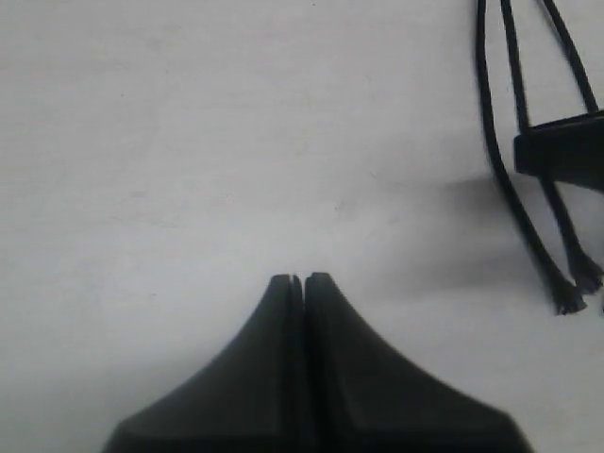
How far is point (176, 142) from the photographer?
1.045 feet

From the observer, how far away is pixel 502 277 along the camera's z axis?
0.332m

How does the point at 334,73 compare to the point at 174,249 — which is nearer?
the point at 174,249

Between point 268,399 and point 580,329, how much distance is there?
34.3 centimetres

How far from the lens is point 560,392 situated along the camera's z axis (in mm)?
317

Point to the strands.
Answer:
(494, 161)

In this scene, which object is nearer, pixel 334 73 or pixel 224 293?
pixel 224 293

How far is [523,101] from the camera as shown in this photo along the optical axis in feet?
1.233

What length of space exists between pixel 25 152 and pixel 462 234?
0.300 meters

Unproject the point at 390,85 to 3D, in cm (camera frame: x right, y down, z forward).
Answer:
(6.9, -9.3, 35.9)

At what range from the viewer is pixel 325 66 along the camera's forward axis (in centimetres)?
35.4

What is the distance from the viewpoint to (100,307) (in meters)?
0.282

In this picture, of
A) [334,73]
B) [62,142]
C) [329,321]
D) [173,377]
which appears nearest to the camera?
[329,321]

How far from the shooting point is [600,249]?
35.2 cm

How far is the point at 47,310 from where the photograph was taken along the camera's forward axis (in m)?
0.278

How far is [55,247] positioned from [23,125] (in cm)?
8.5

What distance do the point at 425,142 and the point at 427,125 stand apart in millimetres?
14

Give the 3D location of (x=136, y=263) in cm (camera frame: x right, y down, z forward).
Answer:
(-10.3, 3.7, 29.3)
